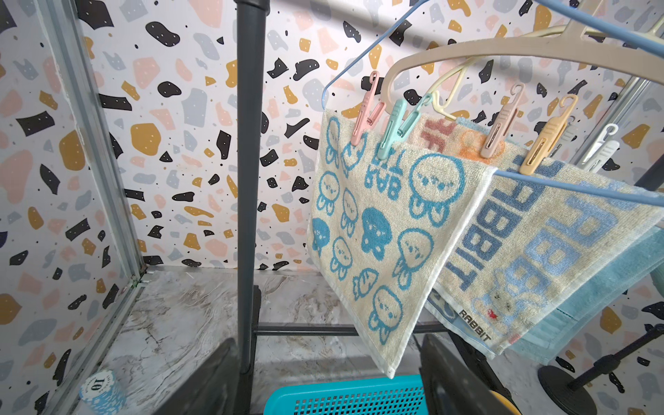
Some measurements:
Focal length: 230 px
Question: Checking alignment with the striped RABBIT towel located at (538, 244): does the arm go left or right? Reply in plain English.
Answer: The answer is right.

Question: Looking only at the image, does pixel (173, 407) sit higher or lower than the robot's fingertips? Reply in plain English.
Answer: Pixel (173, 407) is lower in the image.

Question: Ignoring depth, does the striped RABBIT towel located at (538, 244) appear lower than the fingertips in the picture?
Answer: No.

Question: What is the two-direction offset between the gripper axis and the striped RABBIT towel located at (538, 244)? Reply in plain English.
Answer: Shift 239 millimeters to the right and 57 millimeters down.

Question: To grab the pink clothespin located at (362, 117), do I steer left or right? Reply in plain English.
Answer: Right, that's it.

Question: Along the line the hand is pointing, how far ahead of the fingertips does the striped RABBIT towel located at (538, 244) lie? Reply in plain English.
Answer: 158 millimeters or so.

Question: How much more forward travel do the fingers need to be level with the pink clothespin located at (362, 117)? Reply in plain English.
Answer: Approximately 248 millimeters.

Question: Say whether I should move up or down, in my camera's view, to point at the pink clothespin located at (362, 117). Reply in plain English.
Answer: Up, in its own frame.

